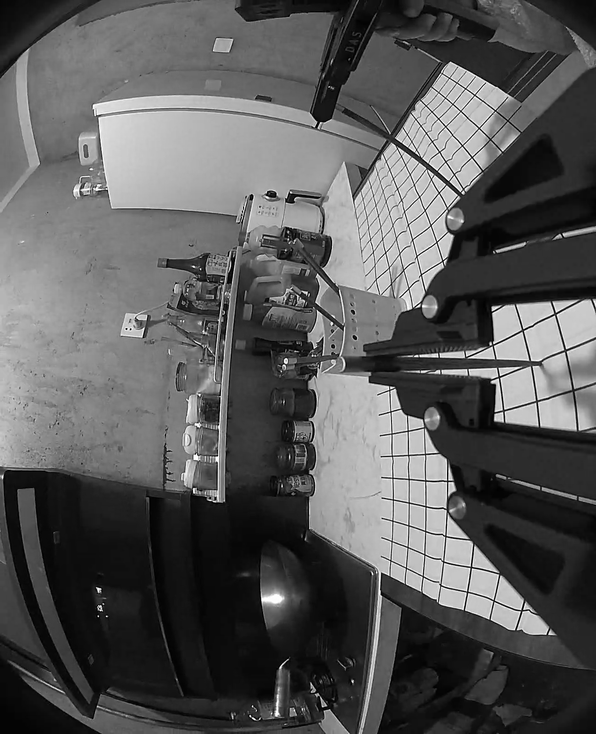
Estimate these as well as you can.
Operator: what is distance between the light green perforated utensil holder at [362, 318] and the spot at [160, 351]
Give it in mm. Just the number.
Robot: 704
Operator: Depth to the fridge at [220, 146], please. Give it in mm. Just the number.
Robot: 732
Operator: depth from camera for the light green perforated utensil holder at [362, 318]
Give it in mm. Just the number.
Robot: 437
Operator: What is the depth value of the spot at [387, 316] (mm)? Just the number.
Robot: 457
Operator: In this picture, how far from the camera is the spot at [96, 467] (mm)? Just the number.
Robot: 658
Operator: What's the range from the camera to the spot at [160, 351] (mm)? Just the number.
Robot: 843
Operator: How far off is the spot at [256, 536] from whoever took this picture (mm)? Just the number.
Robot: 745
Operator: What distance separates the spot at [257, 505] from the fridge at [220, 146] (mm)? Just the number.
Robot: 1214
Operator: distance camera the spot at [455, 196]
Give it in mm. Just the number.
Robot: 339
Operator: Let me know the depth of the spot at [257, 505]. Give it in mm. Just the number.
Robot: 782
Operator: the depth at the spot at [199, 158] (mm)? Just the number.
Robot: 766
